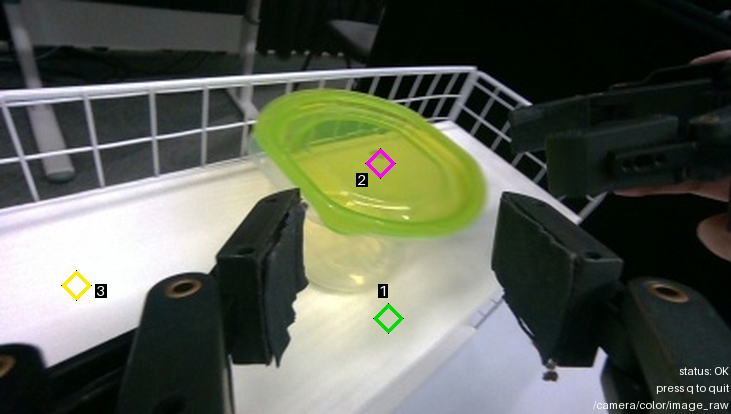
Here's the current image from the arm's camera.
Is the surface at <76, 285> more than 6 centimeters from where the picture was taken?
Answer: Yes
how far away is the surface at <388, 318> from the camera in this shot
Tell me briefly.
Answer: It's 18.0 centimeters away.
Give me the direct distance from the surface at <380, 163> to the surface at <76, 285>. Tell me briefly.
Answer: 14.2 centimeters or so.
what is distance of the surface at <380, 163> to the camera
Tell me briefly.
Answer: 19.3 centimeters from the camera.
